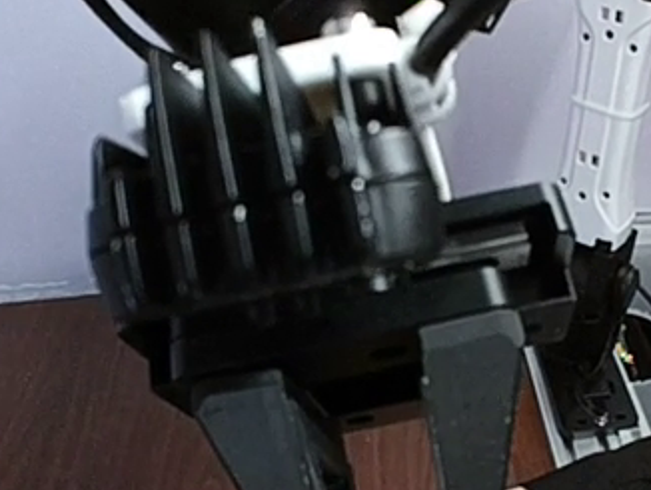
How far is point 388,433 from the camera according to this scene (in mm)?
540

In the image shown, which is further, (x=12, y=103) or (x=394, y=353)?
(x=12, y=103)

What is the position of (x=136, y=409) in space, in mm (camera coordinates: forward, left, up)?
(595, 177, -148)

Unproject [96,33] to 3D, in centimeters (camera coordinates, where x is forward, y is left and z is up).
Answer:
(63.1, 23.1, 21.3)

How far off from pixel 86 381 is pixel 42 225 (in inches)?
8.88

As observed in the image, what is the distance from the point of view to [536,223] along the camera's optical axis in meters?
0.136

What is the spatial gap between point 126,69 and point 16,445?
379 millimetres

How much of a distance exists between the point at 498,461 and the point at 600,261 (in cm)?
39.2

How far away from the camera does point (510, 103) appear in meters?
0.676

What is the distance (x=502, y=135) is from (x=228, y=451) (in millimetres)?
629

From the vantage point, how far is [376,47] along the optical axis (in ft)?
0.248

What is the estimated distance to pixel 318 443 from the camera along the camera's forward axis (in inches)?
5.30

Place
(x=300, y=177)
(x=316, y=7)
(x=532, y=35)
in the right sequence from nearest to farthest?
(x=300, y=177), (x=316, y=7), (x=532, y=35)

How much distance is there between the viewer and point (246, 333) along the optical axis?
0.133 m

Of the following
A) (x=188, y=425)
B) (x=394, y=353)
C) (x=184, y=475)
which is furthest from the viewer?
(x=188, y=425)

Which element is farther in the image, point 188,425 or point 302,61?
point 188,425

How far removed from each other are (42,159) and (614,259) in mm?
595

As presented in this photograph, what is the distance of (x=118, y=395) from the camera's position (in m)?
0.612

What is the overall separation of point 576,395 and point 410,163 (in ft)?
1.747

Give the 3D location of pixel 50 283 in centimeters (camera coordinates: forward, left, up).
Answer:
(78.4, 33.9, -4.1)

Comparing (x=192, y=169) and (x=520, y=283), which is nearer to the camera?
(x=192, y=169)

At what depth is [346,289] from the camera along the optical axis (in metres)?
0.131

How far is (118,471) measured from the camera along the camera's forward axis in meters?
0.538
